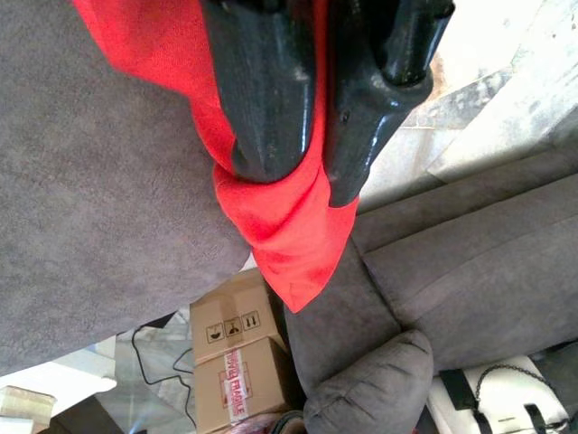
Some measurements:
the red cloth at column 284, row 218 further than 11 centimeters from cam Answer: No.
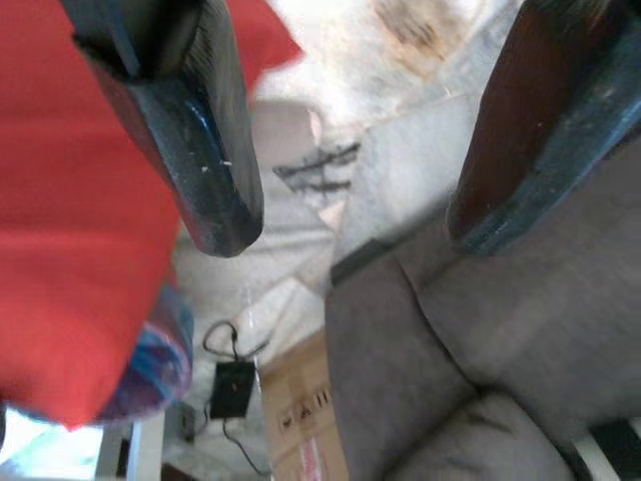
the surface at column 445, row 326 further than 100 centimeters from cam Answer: No.
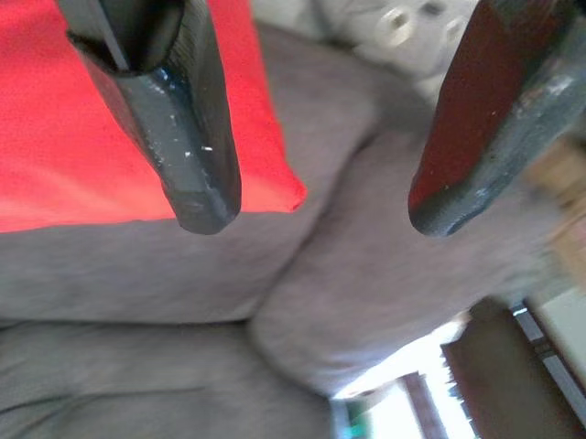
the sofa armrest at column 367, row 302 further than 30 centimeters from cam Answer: Yes.
